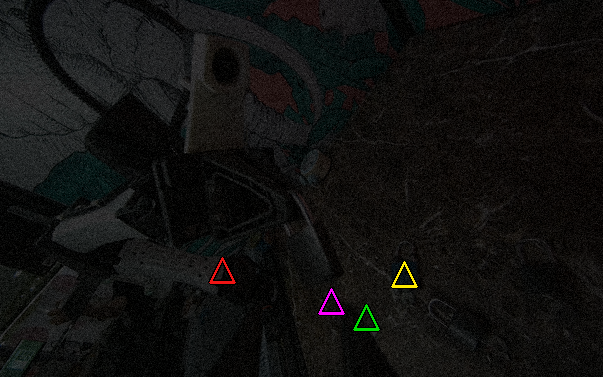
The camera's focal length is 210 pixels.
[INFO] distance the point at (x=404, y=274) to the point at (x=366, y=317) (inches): 3.6
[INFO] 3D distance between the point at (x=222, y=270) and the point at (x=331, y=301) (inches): 9.2
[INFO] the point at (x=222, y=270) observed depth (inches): 17.8
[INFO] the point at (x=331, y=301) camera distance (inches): 15.8
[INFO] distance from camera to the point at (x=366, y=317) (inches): 13.3
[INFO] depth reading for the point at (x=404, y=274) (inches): 12.3
